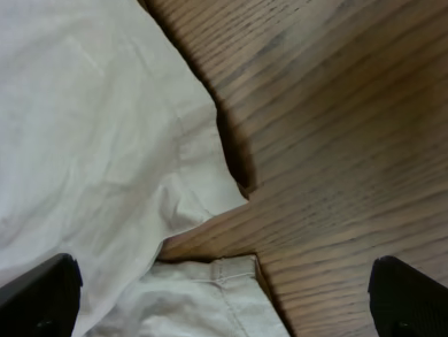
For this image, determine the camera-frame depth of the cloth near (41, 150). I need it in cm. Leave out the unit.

28.1

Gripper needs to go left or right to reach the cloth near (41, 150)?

left

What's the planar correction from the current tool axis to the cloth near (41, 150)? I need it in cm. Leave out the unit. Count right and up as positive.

[-13.9, -5.3]

